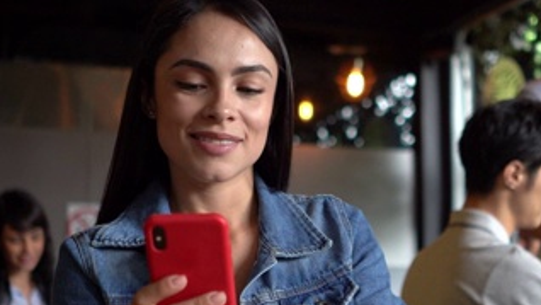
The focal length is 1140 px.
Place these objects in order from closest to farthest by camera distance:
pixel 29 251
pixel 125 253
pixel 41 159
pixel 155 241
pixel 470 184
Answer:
pixel 155 241
pixel 125 253
pixel 470 184
pixel 29 251
pixel 41 159

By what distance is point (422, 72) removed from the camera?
7776mm

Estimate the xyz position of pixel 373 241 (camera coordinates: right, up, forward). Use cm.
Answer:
(15, -13, 161)

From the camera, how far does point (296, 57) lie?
7459mm

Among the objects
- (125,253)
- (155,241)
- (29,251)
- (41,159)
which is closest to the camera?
(155,241)

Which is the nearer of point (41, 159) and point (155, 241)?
point (155, 241)

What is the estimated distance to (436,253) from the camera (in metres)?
2.66

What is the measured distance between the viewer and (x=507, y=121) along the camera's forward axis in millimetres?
2690

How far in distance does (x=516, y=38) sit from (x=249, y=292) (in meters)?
5.75

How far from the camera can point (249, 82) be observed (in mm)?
1532

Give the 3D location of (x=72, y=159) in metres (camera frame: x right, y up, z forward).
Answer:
(-1.17, -0.04, 6.82)

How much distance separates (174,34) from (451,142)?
6.24 meters

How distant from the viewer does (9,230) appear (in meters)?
4.91

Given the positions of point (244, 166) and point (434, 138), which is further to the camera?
point (434, 138)

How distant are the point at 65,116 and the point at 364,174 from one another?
196cm

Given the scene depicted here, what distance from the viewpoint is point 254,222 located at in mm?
1610

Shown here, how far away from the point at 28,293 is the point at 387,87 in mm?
3447

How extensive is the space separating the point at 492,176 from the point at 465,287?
0.97ft

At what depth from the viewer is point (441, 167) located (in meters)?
7.67

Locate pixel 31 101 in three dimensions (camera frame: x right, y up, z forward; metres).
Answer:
(-1.40, 0.30, 6.84)

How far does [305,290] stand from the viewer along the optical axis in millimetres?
1499

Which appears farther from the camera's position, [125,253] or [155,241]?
[125,253]

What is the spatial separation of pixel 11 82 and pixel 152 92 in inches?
211
